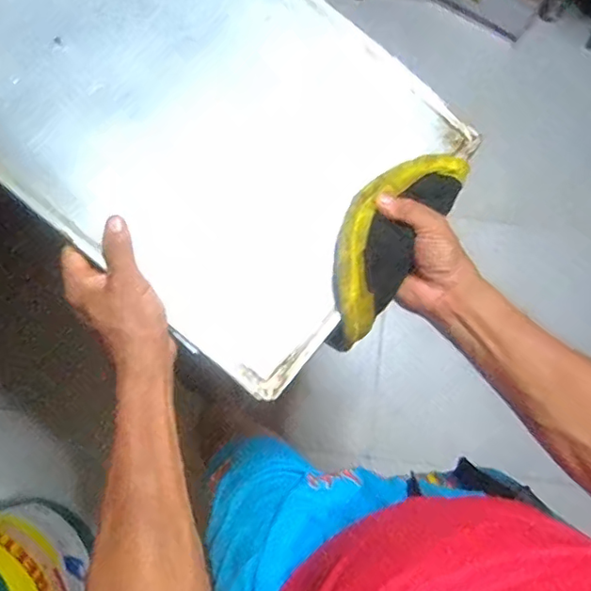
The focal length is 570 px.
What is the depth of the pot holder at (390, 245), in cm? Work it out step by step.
Edges: (454, 154), (329, 345)
True span ≈ 20.4 cm
Span in pixels = √((454 - 329)² + (345 - 154)²) = 228 px
Distance = focal length · true span / span in pixels = 570 · 20.4 / 228 = 51.0 cm
